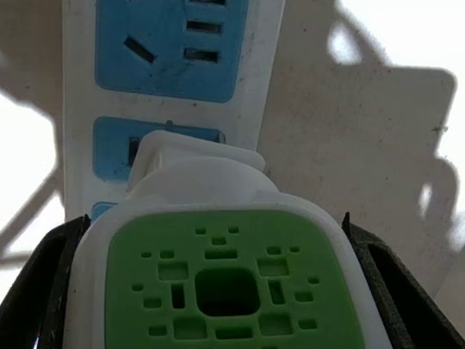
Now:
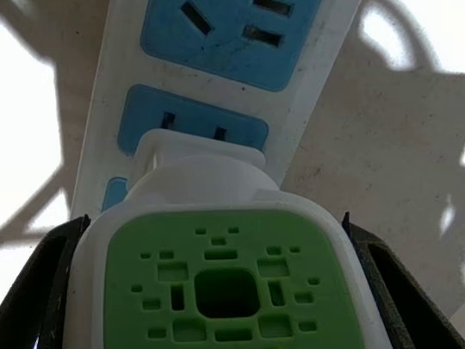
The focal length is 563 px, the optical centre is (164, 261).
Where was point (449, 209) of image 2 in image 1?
[421, 190]
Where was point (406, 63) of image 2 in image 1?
[353, 56]
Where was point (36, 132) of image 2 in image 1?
[18, 178]
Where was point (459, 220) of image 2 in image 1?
[432, 198]
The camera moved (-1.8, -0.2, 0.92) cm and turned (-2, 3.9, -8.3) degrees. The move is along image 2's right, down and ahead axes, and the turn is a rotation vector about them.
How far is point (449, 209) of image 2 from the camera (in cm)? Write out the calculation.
Match in image 1: (421, 190)
Lens distortion: small
Corrected for the turn = (421, 190) rotated by (2, -3.9, 8.3) degrees = (386, 207)
Parallax in x = 386 − 449 = -63 px
Pixels from centre = 386 − 164 = 222 px
Depth = (focal length × move right − pixels from centre × move ahead) ÷ parallax = (563 × (-1.8) − 222 × 0.92) ÷ (-63) = (-1013.4 − 204.24) ÷ (-63) = -1217.64 ÷ (-63) = 19.3 cm
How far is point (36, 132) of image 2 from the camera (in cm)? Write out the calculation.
Match in image 1: (18, 178)
Lens distortion: small
Corrected for the turn = (18, 178) rotated by (2, -3.9, 8.3) degrees = (-9, 132)
Parallax in x = -9 − 36 = -45 px
Pixels from centre = -9 − 164 = -173 px
Depth = (focal length × move right − pixels from centre × move ahead) ÷ parallax = (563 × (-1.8) − (-173) × 0.92) ÷ (-45) = (-1013.4 − (-159.16)) ÷ (-45) = -854.24 ÷ (-45) = 19.0 cm
